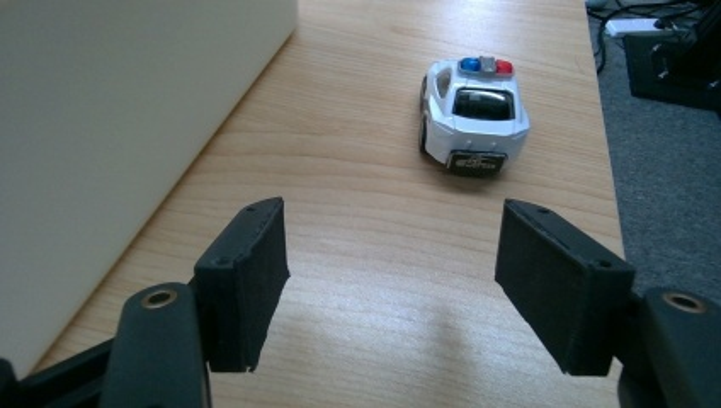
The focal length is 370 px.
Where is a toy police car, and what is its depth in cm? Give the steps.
Position in the image: (473, 116)
Edge pixels: (473, 58), (473, 174)
Size in pixels = 174 − 58 = 116 px
True size ≈ 4.5 cm
Distance = focal length × true size / size in pixels = 370 × 4.5 / 116 = 14.4 cm
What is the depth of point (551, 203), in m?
0.157
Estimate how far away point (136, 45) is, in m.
0.117
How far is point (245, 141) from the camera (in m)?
0.174
